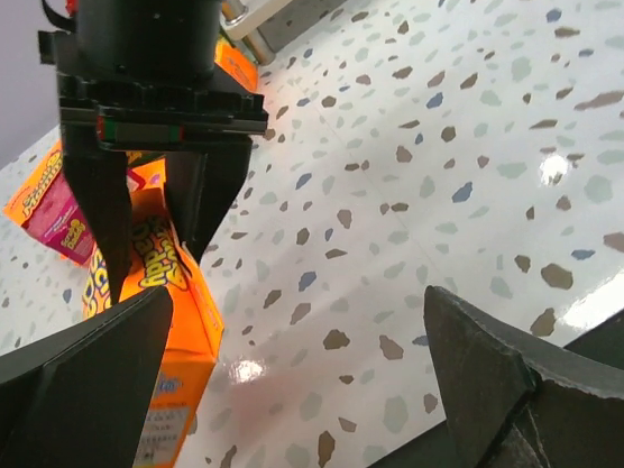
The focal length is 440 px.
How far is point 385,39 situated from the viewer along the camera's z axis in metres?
0.450

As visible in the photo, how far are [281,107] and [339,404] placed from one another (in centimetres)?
31.6

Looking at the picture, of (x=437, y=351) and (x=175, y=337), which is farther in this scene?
(x=175, y=337)

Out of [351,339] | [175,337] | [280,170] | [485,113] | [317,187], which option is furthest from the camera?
[280,170]

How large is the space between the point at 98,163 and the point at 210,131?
0.147 ft

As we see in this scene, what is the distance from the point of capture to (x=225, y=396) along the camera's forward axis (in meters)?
0.326

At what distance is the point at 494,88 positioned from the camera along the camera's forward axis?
0.352m

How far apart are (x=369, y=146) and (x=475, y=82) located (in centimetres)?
10.3

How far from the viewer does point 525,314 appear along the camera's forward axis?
0.257 metres

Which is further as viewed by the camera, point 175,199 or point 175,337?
point 175,199

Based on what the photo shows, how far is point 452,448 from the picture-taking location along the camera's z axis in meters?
0.240

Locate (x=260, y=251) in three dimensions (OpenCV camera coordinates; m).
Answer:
(-0.044, 0.015, 0.381)

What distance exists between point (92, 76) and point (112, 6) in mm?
28

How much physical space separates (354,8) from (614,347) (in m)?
0.442

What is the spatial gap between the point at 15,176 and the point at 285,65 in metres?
0.512

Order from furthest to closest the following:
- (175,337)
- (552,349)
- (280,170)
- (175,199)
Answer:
(280,170) > (175,199) > (175,337) > (552,349)

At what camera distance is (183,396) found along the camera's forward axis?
0.594 ft

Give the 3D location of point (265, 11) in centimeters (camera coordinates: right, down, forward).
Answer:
(-5.1, -24.5, 47.6)

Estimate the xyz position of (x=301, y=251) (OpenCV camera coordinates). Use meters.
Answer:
(-0.009, 0.015, 0.361)

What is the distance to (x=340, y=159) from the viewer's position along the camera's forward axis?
0.392 m

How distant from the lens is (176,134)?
0.566ft

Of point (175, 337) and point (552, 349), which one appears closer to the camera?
point (552, 349)

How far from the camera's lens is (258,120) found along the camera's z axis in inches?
7.51
